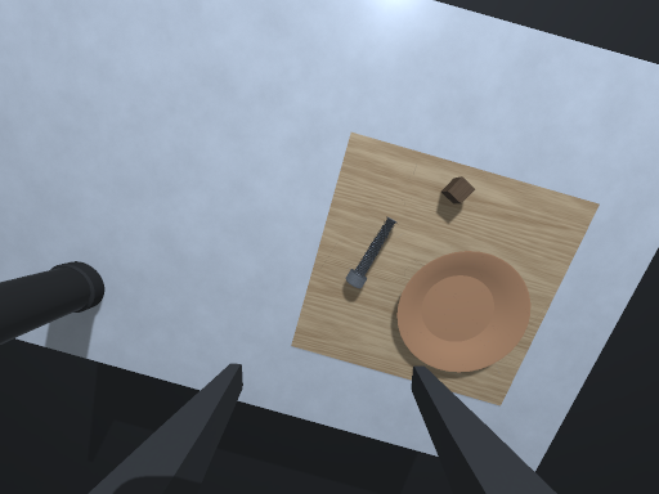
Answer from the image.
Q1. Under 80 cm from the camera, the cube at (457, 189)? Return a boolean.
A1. true

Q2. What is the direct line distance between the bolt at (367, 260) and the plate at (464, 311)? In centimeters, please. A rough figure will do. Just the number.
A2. 19

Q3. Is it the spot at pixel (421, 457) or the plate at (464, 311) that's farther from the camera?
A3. spot at pixel (421, 457)

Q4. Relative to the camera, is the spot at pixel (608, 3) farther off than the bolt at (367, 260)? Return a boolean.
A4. true

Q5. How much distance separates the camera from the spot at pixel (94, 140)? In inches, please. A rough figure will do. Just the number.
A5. 16

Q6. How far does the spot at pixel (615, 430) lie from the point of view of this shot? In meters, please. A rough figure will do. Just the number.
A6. 1.35

